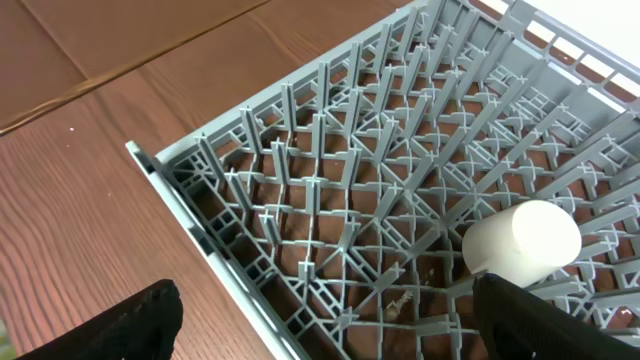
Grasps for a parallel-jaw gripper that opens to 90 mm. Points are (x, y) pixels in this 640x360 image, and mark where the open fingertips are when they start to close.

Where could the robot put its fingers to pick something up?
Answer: [[304, 136], [332, 138]]

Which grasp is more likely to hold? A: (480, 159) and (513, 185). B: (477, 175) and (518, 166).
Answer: A

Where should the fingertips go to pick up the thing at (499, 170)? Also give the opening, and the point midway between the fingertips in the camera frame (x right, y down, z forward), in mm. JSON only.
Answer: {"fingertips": [[487, 159], [512, 178]], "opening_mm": 36, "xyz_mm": [219, -14, 400]}

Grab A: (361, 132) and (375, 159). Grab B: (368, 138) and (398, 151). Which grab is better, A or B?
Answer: B

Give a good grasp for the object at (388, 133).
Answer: [[371, 134], [398, 148]]

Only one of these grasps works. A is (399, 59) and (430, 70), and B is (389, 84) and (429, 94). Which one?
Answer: A

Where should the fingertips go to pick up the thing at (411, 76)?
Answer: [[390, 70], [436, 70]]

